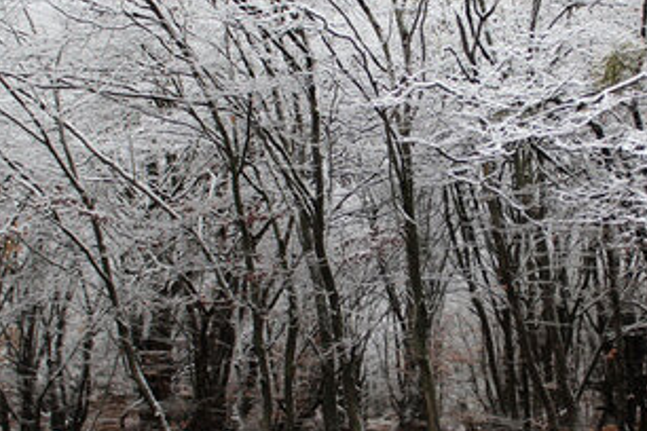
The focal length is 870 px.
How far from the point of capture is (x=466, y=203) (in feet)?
50.3

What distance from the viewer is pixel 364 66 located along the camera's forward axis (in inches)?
451

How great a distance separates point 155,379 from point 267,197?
5.99 meters

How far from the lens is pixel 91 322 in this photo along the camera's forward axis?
16.9m

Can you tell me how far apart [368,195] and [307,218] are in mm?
2403

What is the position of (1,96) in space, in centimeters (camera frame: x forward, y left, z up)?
(1340, 466, 175)

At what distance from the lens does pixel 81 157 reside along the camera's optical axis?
14721mm

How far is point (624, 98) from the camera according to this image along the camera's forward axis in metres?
9.53

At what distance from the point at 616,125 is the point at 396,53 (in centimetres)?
356

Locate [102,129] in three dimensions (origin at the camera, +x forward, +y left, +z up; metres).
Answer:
(14.99, 3.62, 1.43)

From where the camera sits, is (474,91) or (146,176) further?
(146,176)

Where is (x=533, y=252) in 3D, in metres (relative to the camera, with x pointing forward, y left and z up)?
(14.17, -3.51, -0.62)

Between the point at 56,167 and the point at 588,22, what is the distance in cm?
845

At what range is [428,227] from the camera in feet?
50.5

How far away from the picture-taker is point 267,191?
45.9 ft

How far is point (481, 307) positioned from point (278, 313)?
381cm

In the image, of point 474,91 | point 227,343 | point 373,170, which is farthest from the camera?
point 227,343

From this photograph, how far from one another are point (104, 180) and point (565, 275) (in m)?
7.86

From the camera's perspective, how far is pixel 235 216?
1376 cm

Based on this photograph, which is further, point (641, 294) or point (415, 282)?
point (641, 294)

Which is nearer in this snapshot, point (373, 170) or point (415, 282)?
point (415, 282)

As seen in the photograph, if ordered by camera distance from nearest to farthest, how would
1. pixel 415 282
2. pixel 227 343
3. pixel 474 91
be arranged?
pixel 474 91
pixel 415 282
pixel 227 343

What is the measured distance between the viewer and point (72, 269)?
15.9 metres
